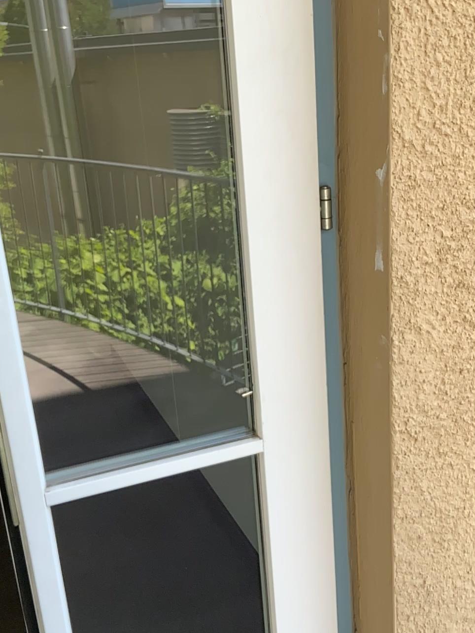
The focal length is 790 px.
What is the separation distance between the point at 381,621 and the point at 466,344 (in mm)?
546

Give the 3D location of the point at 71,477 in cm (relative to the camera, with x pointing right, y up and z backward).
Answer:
(-27, -26, -130)

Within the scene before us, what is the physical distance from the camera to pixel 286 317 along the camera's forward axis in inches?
50.9

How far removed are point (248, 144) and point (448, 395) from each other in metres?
0.52

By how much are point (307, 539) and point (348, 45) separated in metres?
0.86

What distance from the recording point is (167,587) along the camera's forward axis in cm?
242

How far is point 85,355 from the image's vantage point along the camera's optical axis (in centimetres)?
441

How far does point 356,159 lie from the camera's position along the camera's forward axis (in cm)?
119

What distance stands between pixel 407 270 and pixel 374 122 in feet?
0.72

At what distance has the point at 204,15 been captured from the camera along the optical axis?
6.72 feet

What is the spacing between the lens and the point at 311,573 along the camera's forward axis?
147 cm

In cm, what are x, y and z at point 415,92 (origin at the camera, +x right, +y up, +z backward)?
(25, 31, -110)

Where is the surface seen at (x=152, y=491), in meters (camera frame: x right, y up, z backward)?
(-0.32, -0.66, -2.96)

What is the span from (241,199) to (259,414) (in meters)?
0.36

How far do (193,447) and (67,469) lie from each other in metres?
0.21

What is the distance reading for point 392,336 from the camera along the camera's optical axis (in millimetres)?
1195

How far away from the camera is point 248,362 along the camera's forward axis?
1.31 m

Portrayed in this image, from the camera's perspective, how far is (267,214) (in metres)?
1.23
